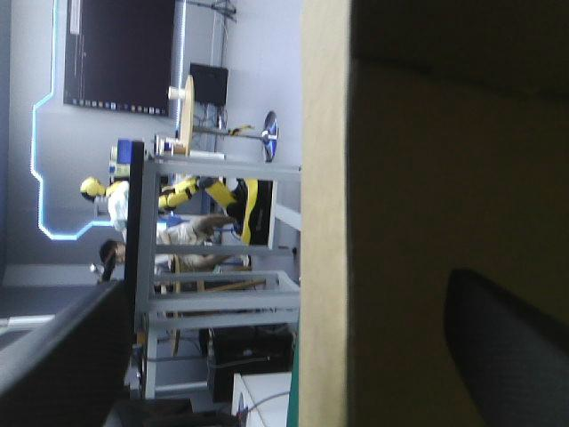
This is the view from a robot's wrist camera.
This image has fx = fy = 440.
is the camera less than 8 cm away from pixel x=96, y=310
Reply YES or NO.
NO

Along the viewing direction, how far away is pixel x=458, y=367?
11 cm

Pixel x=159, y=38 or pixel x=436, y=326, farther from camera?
pixel x=159, y=38

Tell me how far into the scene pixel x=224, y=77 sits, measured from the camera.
455 cm

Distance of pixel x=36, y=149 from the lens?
439 cm

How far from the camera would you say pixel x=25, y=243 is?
453 cm

